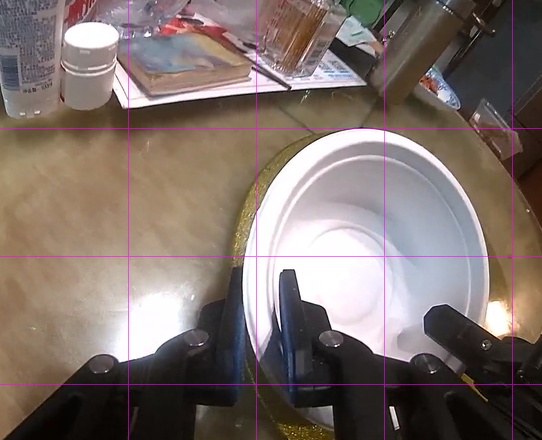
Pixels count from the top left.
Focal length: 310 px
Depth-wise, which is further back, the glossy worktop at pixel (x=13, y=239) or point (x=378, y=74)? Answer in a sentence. Of the two, the glossy worktop at pixel (x=13, y=239) and point (x=378, y=74), the farther is point (x=378, y=74).
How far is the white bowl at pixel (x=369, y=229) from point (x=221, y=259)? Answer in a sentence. Going straight from the white bowl at pixel (x=369, y=229) to point (x=221, y=259) covers 3.6 in.
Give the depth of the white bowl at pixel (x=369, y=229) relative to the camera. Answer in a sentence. From the lens, the white bowl at pixel (x=369, y=229) is about 6.4 in away.
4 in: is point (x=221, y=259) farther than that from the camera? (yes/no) Yes.
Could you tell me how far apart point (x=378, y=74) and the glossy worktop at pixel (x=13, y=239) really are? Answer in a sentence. From point (x=378, y=74) to the glossy worktop at pixel (x=13, y=239) it is 16.6 in.
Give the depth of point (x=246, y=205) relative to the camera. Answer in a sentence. The distance between the camera and point (x=246, y=205) comes out to 7.8 in.
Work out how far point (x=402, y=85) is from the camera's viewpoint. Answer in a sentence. The z-distance from the camera to point (x=402, y=85) is 14.2 in.
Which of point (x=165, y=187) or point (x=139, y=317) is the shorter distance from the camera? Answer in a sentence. Between point (x=165, y=187) and point (x=139, y=317), the one that comes first in depth is point (x=139, y=317).
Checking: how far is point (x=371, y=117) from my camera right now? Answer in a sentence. The camera sees point (x=371, y=117) at a depth of 14.4 in.
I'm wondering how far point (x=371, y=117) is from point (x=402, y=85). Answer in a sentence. Measured in 3D, the distance from point (x=402, y=85) to point (x=371, y=117) is 2.6 in.
